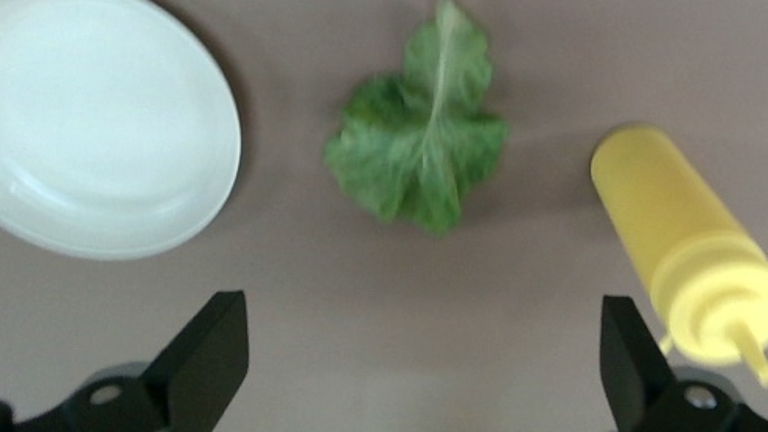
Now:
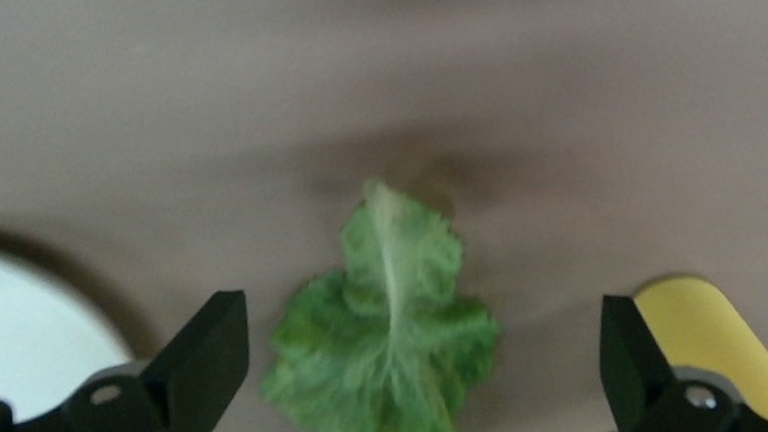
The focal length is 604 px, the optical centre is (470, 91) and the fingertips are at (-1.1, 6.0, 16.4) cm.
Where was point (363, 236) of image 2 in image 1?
[422, 46]
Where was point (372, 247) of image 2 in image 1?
[429, 54]
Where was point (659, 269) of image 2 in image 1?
[631, 117]
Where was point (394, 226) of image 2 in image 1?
[452, 37]
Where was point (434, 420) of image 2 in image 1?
[448, 195]
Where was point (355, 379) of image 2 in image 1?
[397, 153]
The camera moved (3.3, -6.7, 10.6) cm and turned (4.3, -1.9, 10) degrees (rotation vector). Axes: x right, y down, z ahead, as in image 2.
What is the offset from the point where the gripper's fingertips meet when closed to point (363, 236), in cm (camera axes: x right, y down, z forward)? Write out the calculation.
Match in image 1: (422, 46)
Lens distortion: small
With the camera's turn undone = (422, 46) rotated by (-4.3, 1.9, -10) degrees = (439, 98)
Shift in y = 98 - 236 = -138 px
Pixels from centre = 98 - 91 = 7 px
Depth = (focal length * move down - pixels from centre * move ahead) / shift = (604 * (-6.7) - 7 * 10.6) / (-138) = (-4046.8 - 74.2) / (-138) = -4121 / (-138) = 29.9 cm
Right of the camera = (x - centre x) * depth / focal length = (363 - 470) * 29.9 / 604 = -5.3 cm
Down from the camera = (y - centre y) * depth / focal length = (236 - 91) * 29.9 / 604 = 7.2 cm
Offset = (right, down, depth) - fingertips = (-5.3, 7.2, 29.9) - (-1.1, 6.0, 16.4) = (-4.2, 1.2, 13.5) cm
Would the fingertips close on that exact spot? no
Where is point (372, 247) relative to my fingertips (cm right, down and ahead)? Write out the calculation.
Match in image 1: (429, 54)
Lens distortion: small
With the camera's turn undone = (429, 54) rotated by (-4.3, 1.9, -10) degrees = (447, 105)
Shift in y = 105 - 247 = -142 px
Pixels from centre = 105 - 91 = 14 px
Depth = (focal length * move down - pixels from centre * move ahead) / shift = (604 * (-6.7) - 14 * 10.6) / (-142) = (-4046.8 - 148.4) / (-142) = -4195.2 / (-142) = 29.5 cm
Right of the camera = (x - centre x) * depth / focal length = (372 - 470) * 29.5 / 604 = -4.8 cm
Down from the camera = (y - centre y) * depth / focal length = (247 - 91) * 29.5 / 604 = 7.6 cm
Offset = (right, down, depth) - fingertips = (-4.8, 7.6, 29.5) - (-1.1, 6.0, 16.4) = (-3.7, 1.6, 13.1) cm
Would the fingertips close on that exact spot? no
